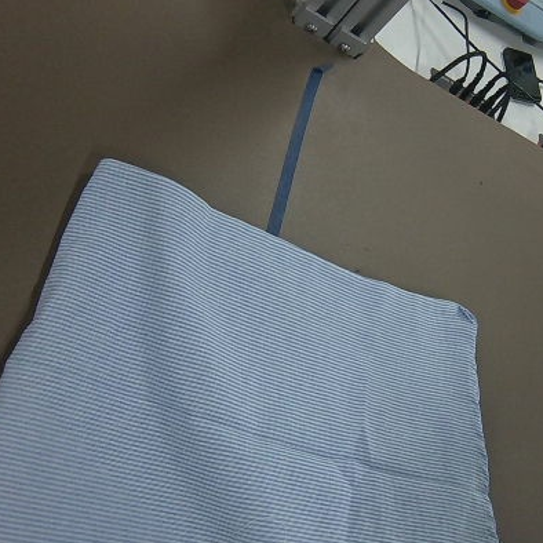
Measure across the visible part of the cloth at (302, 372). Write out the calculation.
Real size ≈ 33.6 cm
Edge pixels: (4, 372), (474, 372)
Size in the image = 474 − 4 = 470 px
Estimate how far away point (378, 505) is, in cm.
43.7
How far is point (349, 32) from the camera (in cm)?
52.9
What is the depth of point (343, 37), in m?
0.535
